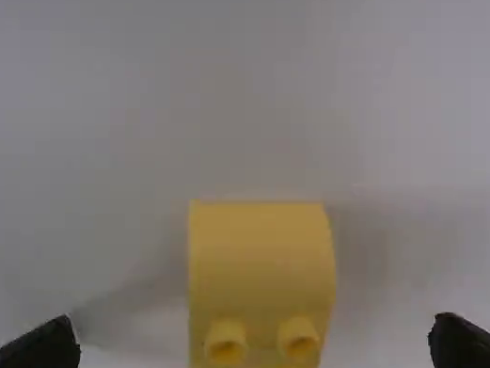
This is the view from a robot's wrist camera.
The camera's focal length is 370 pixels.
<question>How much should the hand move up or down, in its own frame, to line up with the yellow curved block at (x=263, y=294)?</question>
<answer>2.2 centimetres up</answer>
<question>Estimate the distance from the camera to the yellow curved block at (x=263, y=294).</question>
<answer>7.6 centimetres</answer>
